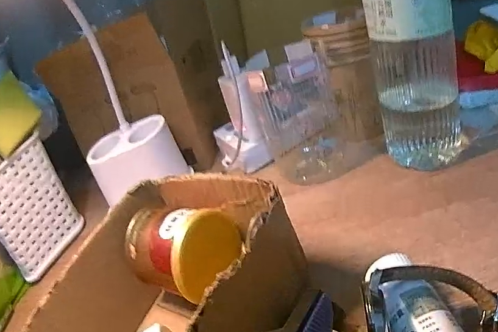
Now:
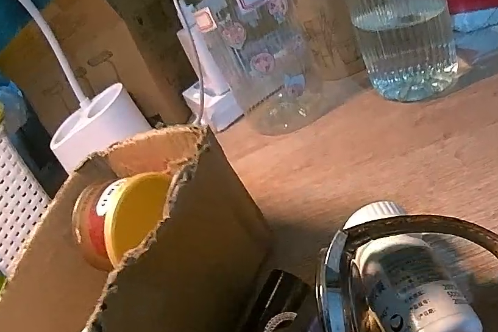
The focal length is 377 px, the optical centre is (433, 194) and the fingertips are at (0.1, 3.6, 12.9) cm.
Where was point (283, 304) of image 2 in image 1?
[326, 323]
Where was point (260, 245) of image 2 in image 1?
[300, 278]
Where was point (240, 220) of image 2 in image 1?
[290, 257]
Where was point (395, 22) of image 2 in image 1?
[415, 105]
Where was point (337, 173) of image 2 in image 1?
[361, 225]
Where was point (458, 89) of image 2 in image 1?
[459, 162]
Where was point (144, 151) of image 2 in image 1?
[203, 189]
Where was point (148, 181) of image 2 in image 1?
[213, 216]
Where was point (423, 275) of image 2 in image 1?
[430, 306]
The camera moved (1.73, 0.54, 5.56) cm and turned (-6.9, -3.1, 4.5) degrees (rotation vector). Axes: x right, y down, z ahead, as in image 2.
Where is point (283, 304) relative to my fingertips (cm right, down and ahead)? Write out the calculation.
In image 1: (326, 323)
Lens distortion: too large to triangulate
Depth ≈ 13.4 cm
Right of the camera ≈ -5.8 cm
Down from the camera ≈ 4.3 cm
From the fingertips = (right, down, depth) − fingertips = (-5.8, 4.3, 13.4) − (0.1, 3.6, 12.9) = (-5.9, 0.7, 0.5) cm
Would the fingertips close on that exact spot? no
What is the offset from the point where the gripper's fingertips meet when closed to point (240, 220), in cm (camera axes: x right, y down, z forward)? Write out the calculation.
In image 1: (290, 257)
Lens distortion: too large to triangulate
Depth ≈ 14.6 cm
Right of the camera ≈ -8.2 cm
Down from the camera ≈ 1.1 cm
From the fingertips = (right, down, depth) − fingertips = (-8.2, 1.1, 14.6) − (0.1, 3.6, 12.9) = (-8.3, -2.5, 1.7) cm
Would the fingertips close on that exact spot? no
